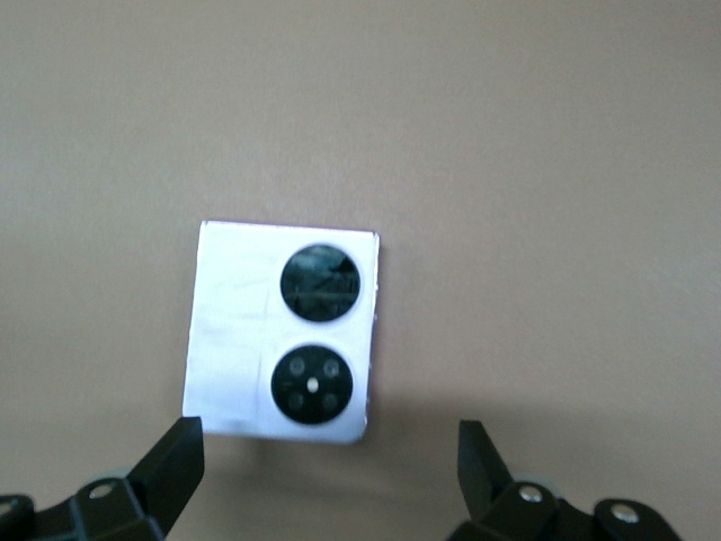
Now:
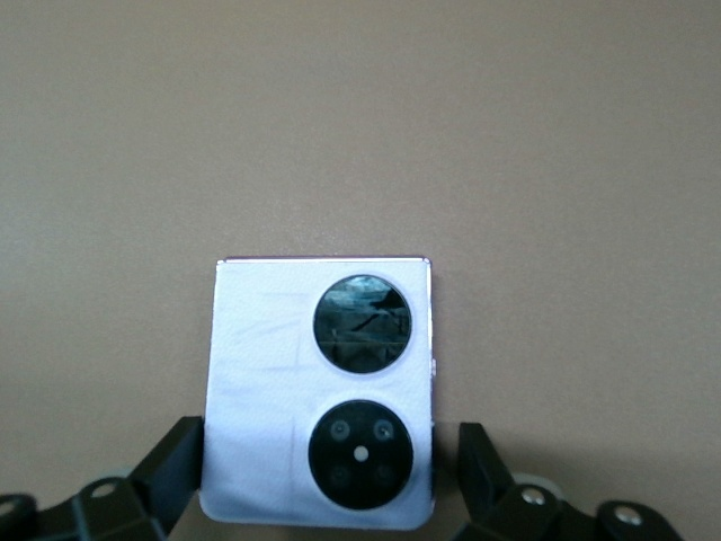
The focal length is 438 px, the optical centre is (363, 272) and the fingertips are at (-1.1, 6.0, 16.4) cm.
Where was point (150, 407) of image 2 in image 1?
[140, 342]
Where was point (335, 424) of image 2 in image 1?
[293, 361]
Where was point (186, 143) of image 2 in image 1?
[168, 112]
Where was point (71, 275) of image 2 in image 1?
[65, 228]
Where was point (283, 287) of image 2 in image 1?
[256, 250]
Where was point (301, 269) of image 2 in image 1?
[272, 236]
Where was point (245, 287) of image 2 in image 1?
[224, 248]
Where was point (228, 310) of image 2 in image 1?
[209, 266]
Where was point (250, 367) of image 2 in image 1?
[227, 314]
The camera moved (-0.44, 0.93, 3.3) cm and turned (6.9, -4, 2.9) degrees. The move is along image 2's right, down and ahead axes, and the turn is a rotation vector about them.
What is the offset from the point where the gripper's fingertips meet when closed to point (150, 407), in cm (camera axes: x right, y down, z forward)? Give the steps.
Match in image 1: (140, 342)
Lens distortion: small
With the camera's turn undone = (140, 342) rotated by (-6.9, 4, -2.9) degrees = (177, 405)
Parallax in x = 177 - 150 = 27 px
Pixels from centre = 177 - 363 = -186 px
Depth = (focal length · move right - pixels from centre · move ahead) / parallax = (438 · (-0.44) - (-186) · 3.3) / 27 = (-192.72 - (-613.8)) / 27 = 421.08 / 27 = 15.6 cm
Right of the camera = (x - centre x) · depth / focal length = (150 - 363) · 15.6 / 438 = -7.6 cm
Down from the camera = (y - centre y) · depth / focal length = (407 - 272) · 15.6 / 438 = 4.8 cm
From the fingertips = (right, down, depth) - fingertips = (-7.6, 4.8, 15.6) - (-1.1, 6.0, 16.4) = (-6.5, -1.2, -0.8) cm
Would the fingertips close on that exact spot? no
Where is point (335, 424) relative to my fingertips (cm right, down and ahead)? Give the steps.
Match in image 1: (293, 361)
Lens distortion: small
With the camera's turn undone = (293, 361) rotated by (-6.9, 4, -2.9) degrees = (328, 419)
Parallax in x = 328 - 335 = -7 px, too small to triangulate
Depth by eye ≈ 13.6 cm
Right of the camera = (x - centre x) · depth / focal length = (335 - 363) · 13.6 / 438 = -0.9 cm
Down from the camera = (y - centre y) · depth / focal length = (424 - 272) · 13.6 / 438 = 4.7 cm
From the fingertips = (right, down, depth) - fingertips = (-0.9, 4.7, 13.6) - (-1.1, 6.0, 16.4) = (0.2, -1.3, -2.8) cm
Would the fingertips close on that exact spot? maybe
